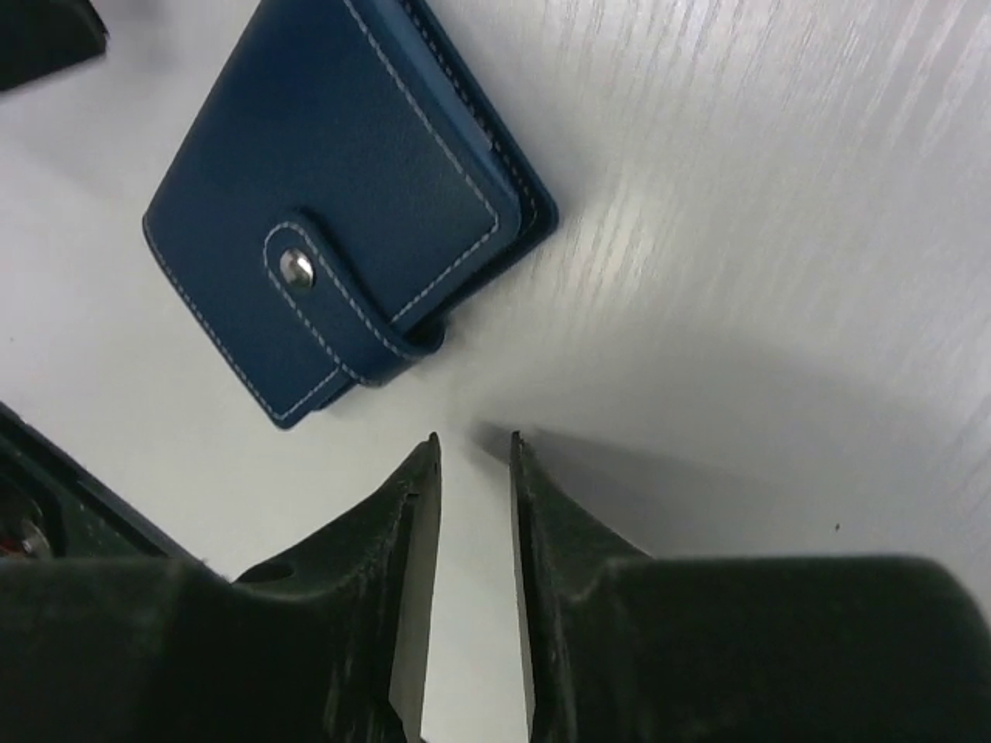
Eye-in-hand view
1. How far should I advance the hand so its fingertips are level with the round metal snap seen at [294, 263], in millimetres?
27 millimetres
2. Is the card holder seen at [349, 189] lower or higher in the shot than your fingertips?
higher
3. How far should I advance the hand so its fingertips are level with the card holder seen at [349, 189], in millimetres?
30 millimetres
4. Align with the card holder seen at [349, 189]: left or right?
left
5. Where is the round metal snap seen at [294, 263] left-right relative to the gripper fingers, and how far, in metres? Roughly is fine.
left by 0.04 metres
